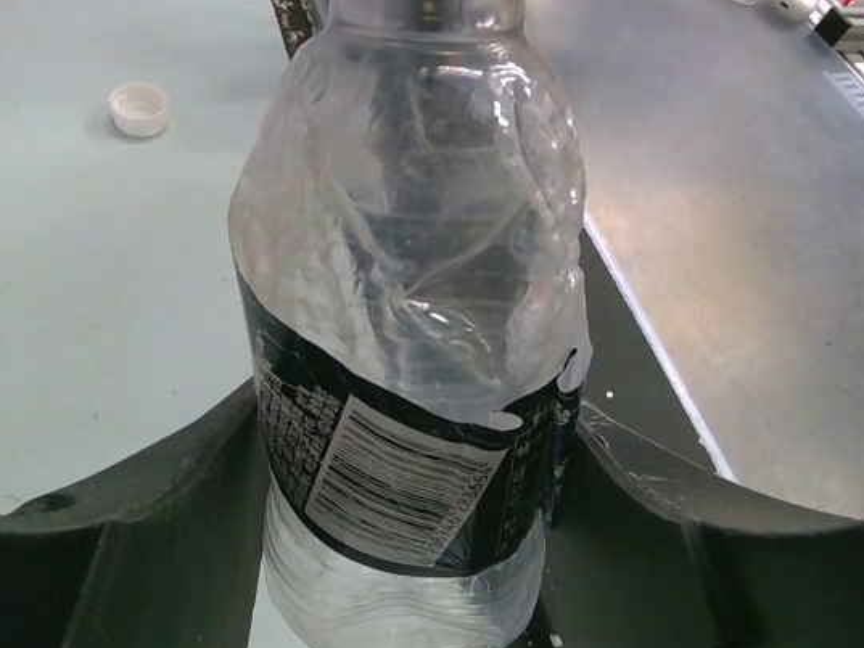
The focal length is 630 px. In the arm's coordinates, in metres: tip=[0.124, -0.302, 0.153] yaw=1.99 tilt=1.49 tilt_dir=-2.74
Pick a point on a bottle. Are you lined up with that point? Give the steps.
Bottle: pixel (404, 217)
Spot straight below the gripper: (408, 386)
Gap right in the picture ~ -0.013 m
Gap up in the picture ~ -0.014 m (measured parallel to the ground, though from here the point appears above the landing spot)
Picture right, in the arm's axes = (cos(yaw), sin(yaw)) = (cos(1.99), sin(1.99)) = (-0.407, 0.913)
Picture up, in the arm's axes = (-sin(yaw), cos(yaw)) = (-0.913, -0.407)
Move = gap right * picture right + gap up * picture up = -0.013 * (-0.407, 0.913) + (-0.014) * (-0.913, -0.407) = (0.018, -0.006) m
Goal = tip + move = (0.124, -0.302) + (0.018, -0.006) = (0.142, -0.308) m
Length of the move = sqrt(0.018**2 + (-0.006)**2) = 0.019 m
Lined up (within 0.02 m)? 0.019 < 0.02, so yes
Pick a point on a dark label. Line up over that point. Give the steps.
Dark label: pixel (407, 491)
Spot straight below the gripper: (408, 386)
Gap right in the picture ~ -0.006 m
Gap up in the picture ~ -0.039 m
Picture right, in the arm's axes = (cos(yaw), sin(yaw)) = (cos(1.99), sin(1.99)) = (-0.407, 0.913)
Picture up, in the arm's axes = (-sin(yaw), cos(yaw)) = (-0.913, -0.407)
Move = gap right * picture right + gap up * picture up = -0.006 * (-0.407, 0.913) + (-0.039) * (-0.913, -0.407) = (0.038, 0.010) m
Goal = tip + move = (0.124, -0.302) + (0.038, 0.010) = (0.162, -0.292) m
Length of the move = sqrt(0.038**2 + 0.010**2) = 0.039 m
Lined up to begin with (within 0.02 m)? 0.039 >= 0.02, so no
